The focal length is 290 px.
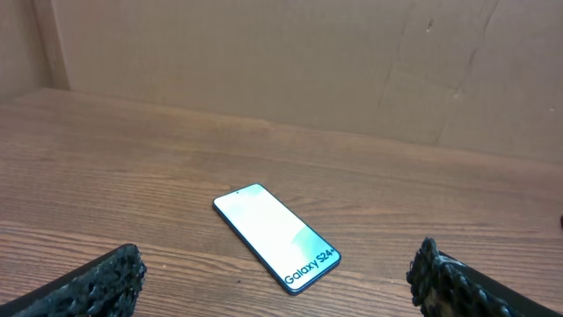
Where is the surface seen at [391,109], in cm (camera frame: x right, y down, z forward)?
(23.1, -10.4, 60.1)

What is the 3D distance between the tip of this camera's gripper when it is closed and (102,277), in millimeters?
51

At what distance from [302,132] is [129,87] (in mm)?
389

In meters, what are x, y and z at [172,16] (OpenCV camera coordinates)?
(-0.210, -0.274, 0.545)

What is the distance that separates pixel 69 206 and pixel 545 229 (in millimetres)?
637

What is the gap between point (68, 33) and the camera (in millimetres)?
576

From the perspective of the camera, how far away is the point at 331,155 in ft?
1.71

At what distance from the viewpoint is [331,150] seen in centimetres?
53.9

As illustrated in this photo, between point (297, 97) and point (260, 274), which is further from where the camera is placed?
point (297, 97)

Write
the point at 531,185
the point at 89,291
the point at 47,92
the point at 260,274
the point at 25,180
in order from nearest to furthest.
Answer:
the point at 89,291
the point at 260,274
the point at 25,180
the point at 531,185
the point at 47,92

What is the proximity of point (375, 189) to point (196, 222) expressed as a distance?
0.27 meters

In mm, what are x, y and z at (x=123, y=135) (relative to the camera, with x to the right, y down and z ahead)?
(-275, -41, 492)

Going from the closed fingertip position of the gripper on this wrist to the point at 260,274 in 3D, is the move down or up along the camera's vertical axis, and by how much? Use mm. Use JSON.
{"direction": "down", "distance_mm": 82}

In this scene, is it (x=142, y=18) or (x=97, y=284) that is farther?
(x=142, y=18)

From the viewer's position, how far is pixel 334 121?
62.3 centimetres

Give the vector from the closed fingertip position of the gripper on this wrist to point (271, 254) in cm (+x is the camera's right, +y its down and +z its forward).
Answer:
(-1.1, 6.6, 20.4)

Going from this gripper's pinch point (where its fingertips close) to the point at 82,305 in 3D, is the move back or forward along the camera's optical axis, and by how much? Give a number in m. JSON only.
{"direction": "back", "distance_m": 0.027}

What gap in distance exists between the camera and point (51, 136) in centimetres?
46.1

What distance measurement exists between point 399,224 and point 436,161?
0.795ft

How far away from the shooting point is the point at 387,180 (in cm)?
47.3

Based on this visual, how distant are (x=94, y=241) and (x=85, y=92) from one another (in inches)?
18.99

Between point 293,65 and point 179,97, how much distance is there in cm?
25.6

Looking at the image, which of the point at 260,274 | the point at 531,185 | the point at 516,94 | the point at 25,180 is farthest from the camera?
the point at 516,94

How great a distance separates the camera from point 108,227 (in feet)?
1.03

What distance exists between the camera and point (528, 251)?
1.197 ft

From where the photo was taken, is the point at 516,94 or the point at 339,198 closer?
the point at 339,198

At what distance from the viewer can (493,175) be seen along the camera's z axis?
534 millimetres
